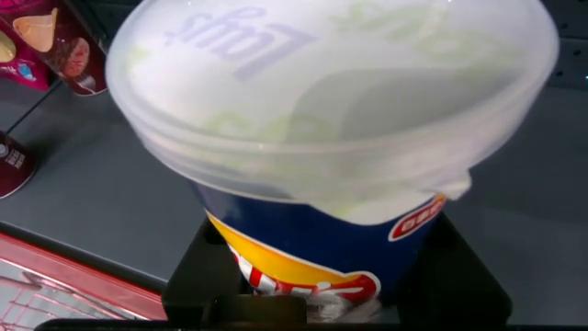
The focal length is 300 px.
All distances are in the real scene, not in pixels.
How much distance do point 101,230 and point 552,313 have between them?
0.352 metres

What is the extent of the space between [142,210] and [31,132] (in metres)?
0.199

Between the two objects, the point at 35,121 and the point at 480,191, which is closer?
the point at 480,191

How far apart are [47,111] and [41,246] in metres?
0.188

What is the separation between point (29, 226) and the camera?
0.920 feet

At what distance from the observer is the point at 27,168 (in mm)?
302

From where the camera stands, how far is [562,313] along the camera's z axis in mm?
201

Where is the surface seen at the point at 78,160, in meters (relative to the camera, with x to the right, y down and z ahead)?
(-0.232, -0.007, 0.321)

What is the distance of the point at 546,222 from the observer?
236mm

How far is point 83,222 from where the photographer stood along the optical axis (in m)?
0.278

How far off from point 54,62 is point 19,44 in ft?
0.305

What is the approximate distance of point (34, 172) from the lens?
31.4cm

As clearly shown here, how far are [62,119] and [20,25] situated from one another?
0.348ft

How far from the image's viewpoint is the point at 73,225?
27.7 cm

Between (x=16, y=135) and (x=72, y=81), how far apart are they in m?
0.092

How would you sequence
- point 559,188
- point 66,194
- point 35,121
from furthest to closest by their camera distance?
point 35,121
point 66,194
point 559,188

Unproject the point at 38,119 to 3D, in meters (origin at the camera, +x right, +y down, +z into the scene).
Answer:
(-0.312, -0.057, 0.364)

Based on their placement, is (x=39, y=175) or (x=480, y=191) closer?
(x=480, y=191)

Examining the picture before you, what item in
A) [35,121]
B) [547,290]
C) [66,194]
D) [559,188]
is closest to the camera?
[547,290]

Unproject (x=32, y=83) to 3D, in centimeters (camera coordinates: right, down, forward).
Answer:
(-34.2, -10.9, 39.1)

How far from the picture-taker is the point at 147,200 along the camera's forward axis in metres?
0.285

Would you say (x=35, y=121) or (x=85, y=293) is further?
(x=35, y=121)

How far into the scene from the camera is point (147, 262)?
24.9 centimetres
